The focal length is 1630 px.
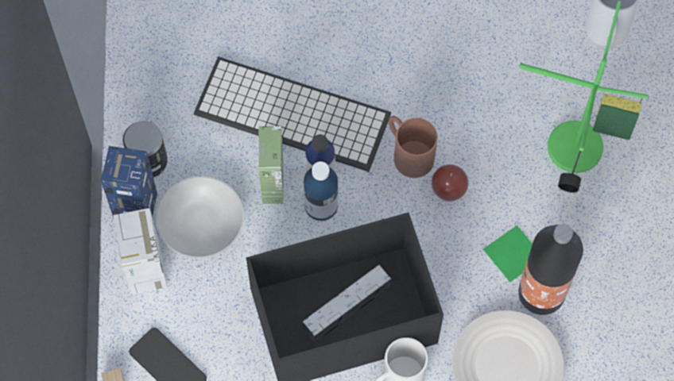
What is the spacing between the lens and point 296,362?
9.256 ft

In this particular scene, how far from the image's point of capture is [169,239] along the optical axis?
3032mm

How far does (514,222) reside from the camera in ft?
10.071

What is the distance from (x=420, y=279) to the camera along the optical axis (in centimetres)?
293.3

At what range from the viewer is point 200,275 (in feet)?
9.936

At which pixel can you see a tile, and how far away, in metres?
[509, 252], 3.044 metres

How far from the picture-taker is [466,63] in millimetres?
3198

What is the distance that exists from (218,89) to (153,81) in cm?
13.1

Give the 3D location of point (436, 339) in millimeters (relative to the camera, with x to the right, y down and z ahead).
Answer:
(180, 269, 2948)

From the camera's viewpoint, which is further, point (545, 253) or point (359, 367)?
point (359, 367)

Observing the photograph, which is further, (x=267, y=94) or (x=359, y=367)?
(x=267, y=94)

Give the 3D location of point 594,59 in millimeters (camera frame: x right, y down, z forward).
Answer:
(505, -258, 3202)

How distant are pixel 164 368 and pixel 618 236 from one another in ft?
2.884

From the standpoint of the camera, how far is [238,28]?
10.583ft

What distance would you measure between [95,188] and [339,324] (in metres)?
1.111

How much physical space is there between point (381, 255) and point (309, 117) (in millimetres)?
312

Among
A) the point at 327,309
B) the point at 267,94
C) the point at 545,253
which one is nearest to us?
the point at 545,253

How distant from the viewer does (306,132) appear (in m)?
3.122
